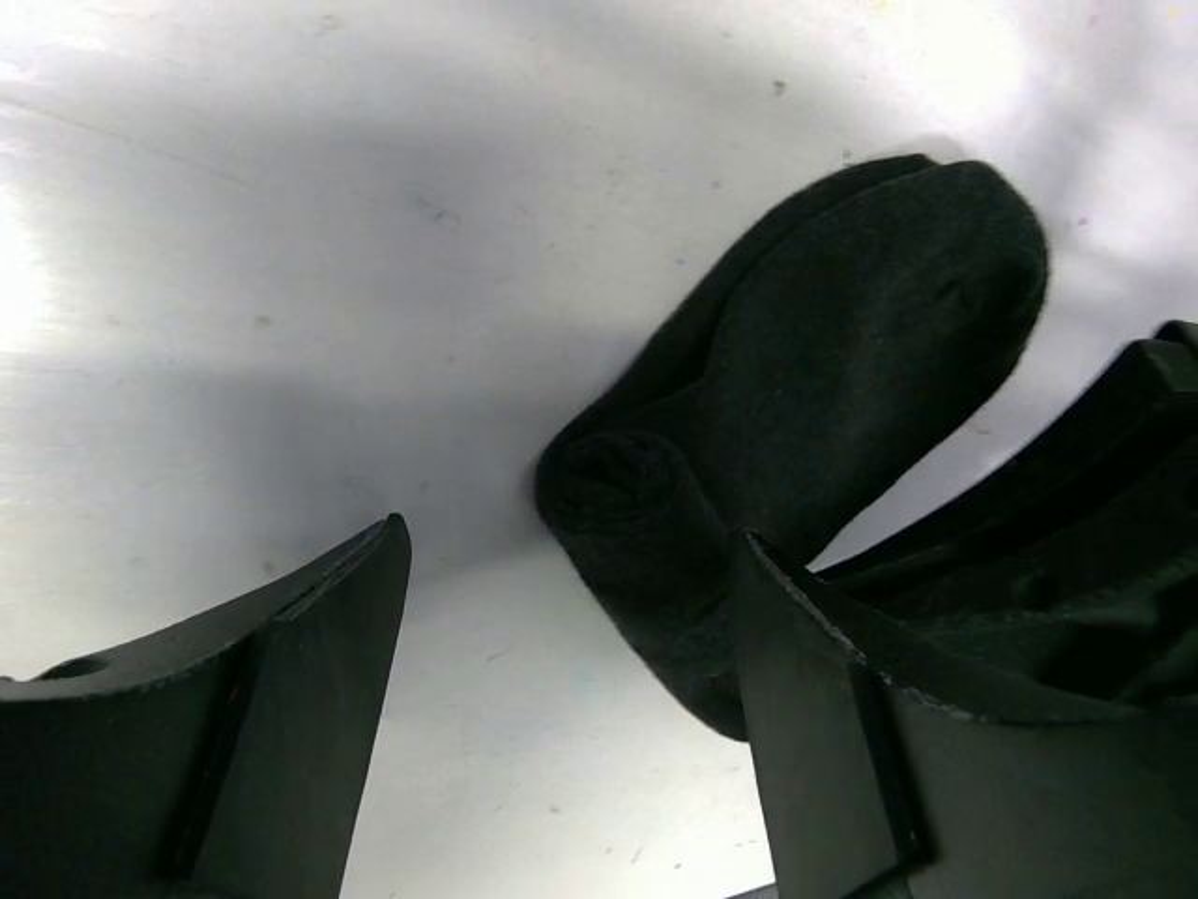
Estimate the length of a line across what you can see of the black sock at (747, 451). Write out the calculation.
True size ≈ 14.1 cm
Edges: (620, 626), (958, 164)
Size in the image = √((958 - 620)² + (626 - 164)²) = 572 px
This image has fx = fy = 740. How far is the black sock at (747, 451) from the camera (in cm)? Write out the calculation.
Depth = focal length · true size / size in the image = 740 · 14.1 / 572 = 18.2 cm
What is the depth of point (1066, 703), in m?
0.063
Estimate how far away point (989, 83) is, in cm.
17.7
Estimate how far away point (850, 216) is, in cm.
17.1
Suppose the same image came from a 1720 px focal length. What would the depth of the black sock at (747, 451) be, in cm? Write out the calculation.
Depth = focal length · true size / size in the image = 1720 · 14.1 / 572 = 42.4 cm
